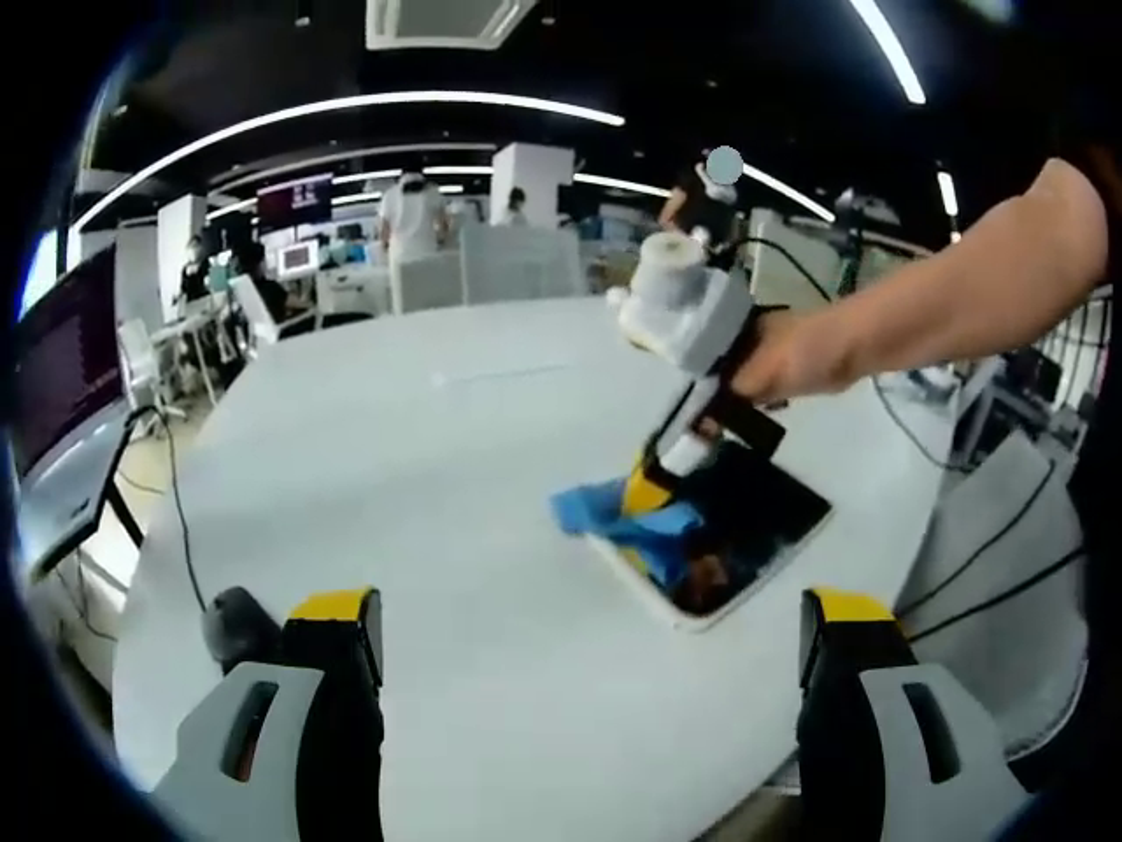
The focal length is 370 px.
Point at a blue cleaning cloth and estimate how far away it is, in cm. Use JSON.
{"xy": [586, 509], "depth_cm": 28.5}
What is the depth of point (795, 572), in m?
0.256
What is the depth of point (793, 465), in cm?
39.5
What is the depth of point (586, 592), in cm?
24.4
